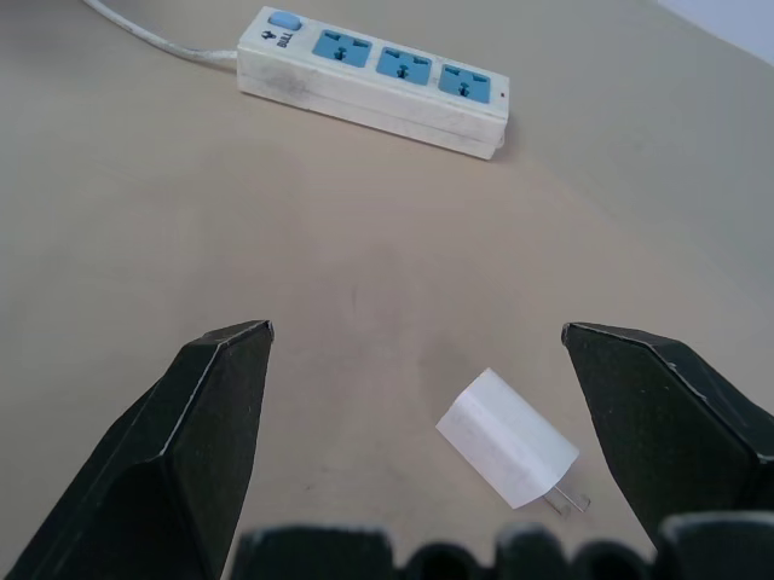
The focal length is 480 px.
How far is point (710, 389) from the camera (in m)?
0.066
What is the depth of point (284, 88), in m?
0.312
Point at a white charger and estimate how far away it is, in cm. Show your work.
Position in the image: (508, 439)
Endpoints: (460, 394), (553, 487)
Apparent size = √((553 - 460)² + (487 - 394)²) = 132 px
Physical size ≈ 5.0 cm
Depth = focal length × physical size / apparent size = 480 × 5.0 / 132 = 18.2 cm
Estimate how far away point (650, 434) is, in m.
0.074
